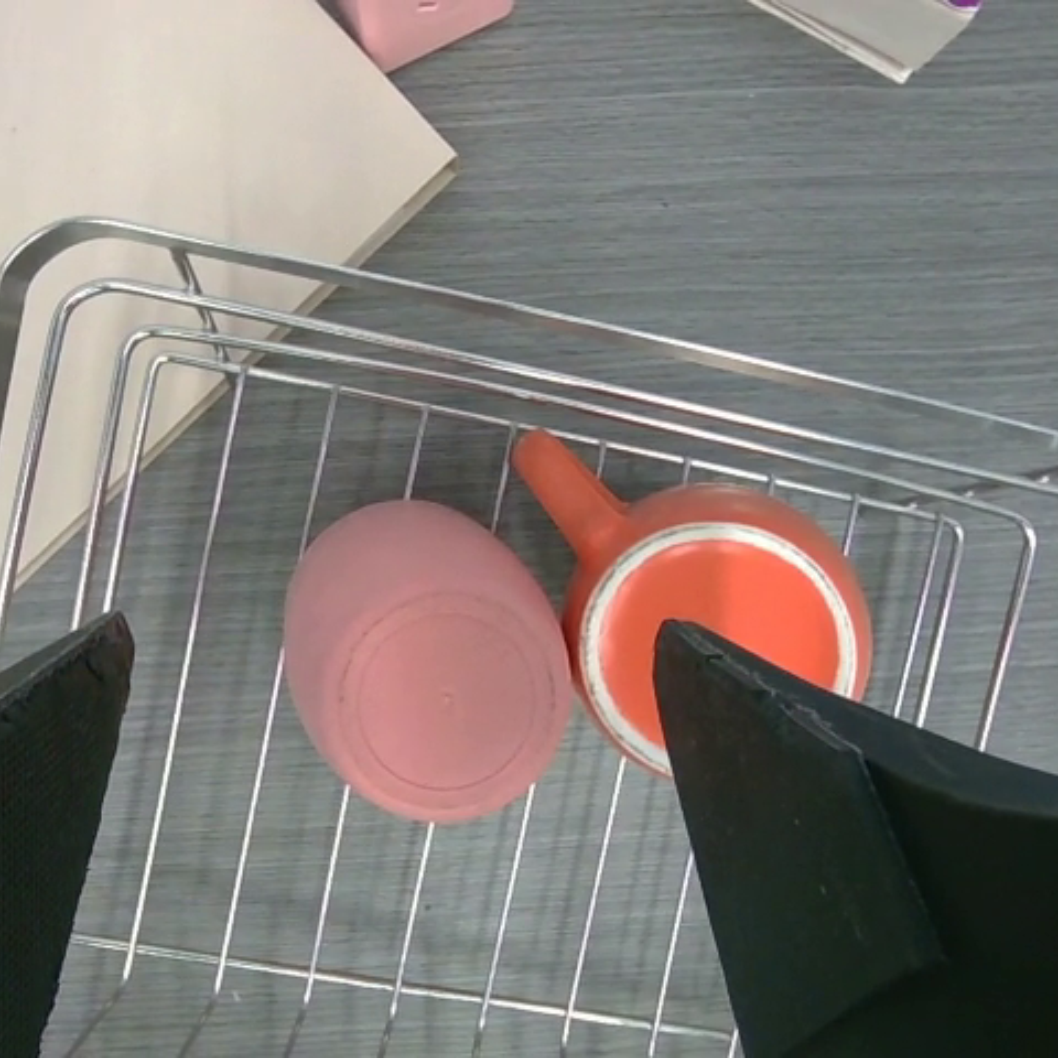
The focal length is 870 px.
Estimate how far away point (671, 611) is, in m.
0.19
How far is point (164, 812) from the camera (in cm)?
31.3
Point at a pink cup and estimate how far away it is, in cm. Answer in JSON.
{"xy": [430, 688], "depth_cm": 18.0}
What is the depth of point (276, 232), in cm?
30.0
